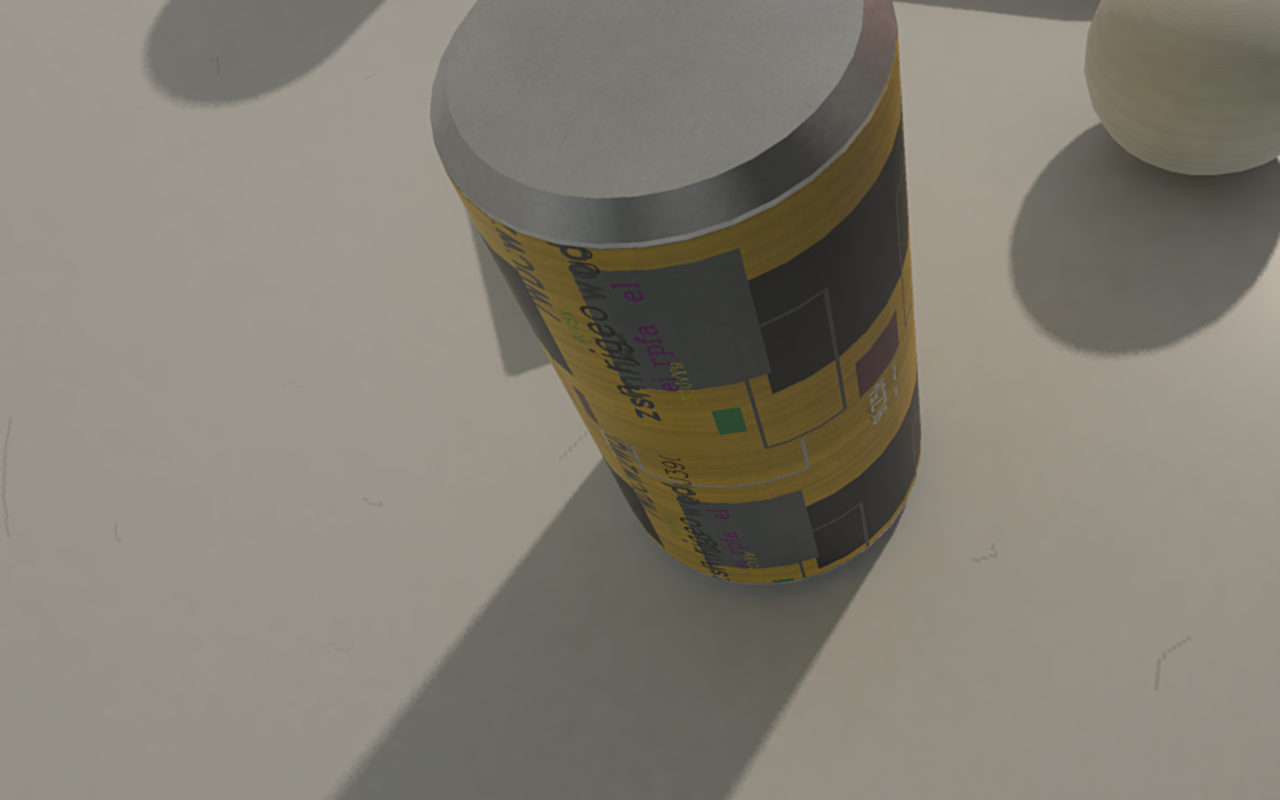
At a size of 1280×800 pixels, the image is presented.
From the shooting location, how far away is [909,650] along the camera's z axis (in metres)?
0.23

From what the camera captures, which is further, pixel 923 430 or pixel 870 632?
pixel 923 430

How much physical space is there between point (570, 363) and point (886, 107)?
0.06 m

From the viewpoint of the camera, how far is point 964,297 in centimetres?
26.8

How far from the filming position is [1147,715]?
21.3cm

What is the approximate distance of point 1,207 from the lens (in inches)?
14.47

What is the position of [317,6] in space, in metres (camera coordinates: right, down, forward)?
(-0.107, -0.130, 0.383)

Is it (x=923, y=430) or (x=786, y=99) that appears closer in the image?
(x=786, y=99)

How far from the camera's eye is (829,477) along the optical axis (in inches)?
8.06

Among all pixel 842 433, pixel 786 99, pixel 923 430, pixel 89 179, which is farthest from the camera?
pixel 89 179

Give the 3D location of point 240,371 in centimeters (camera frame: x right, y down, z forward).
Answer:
(-10.6, -0.8, 30.8)

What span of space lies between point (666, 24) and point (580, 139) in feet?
0.07

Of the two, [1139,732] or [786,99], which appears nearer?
[786,99]

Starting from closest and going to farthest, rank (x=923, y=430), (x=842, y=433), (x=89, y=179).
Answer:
1. (x=842, y=433)
2. (x=923, y=430)
3. (x=89, y=179)

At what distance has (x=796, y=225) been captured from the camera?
0.15 meters

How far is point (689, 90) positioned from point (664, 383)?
44 millimetres

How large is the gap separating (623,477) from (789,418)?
0.153ft

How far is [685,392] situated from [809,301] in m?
0.02

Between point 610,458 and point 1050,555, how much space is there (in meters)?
0.09

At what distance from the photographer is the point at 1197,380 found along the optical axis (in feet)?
0.80

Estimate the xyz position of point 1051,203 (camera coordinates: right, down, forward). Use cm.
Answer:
(9.8, -4.7, 27.5)

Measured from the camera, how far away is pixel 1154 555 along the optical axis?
227mm

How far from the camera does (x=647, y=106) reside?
0.492 feet
